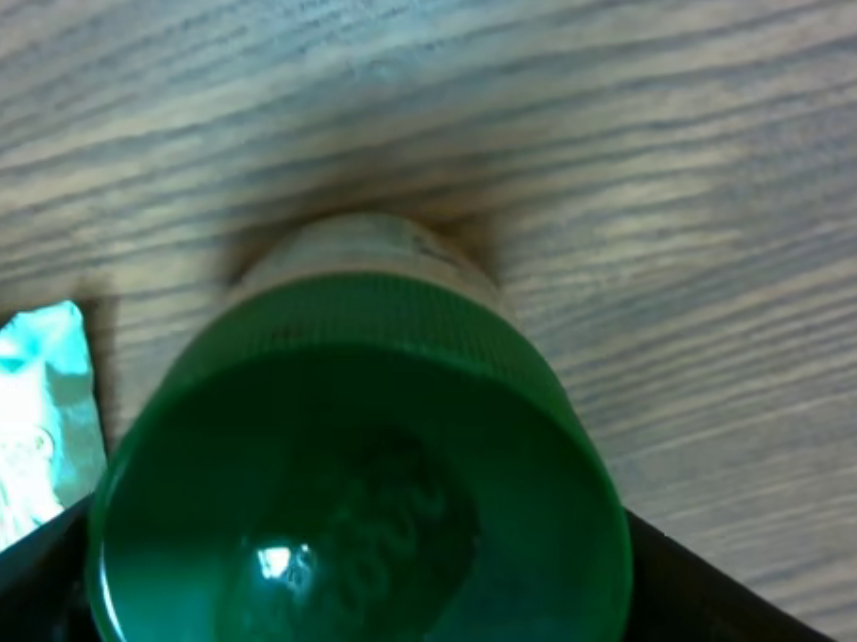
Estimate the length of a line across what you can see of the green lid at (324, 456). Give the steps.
True span ≈ 5.3 cm
Endpoints: (114, 456), (597, 456)
Span in pixels = 597 - 114 = 483 px
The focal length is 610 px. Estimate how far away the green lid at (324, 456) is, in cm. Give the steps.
Distance = focal length × true span / span in pixels = 610 × 5.3 / 483 = 6.7 cm
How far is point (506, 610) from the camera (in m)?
0.071
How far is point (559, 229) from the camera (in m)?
0.144
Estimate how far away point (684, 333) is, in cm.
15.1
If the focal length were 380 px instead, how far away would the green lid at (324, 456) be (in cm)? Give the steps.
Distance = focal length × true span / span in pixels = 380 × 5.3 / 483 = 4.2 cm
